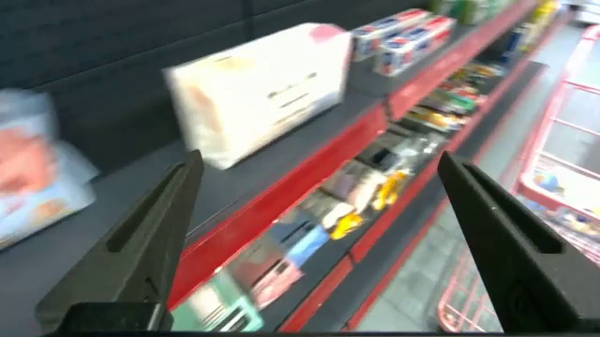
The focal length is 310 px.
Between the surface at 387,90 and the white pack at 262,89, the greater distance from the camera belongs to the surface at 387,90.
The camera's distance to the surface at 472,108 comes out to 117.5 cm.
From where the picture was taken, the surface at 139,185 is about 34.7 cm away.
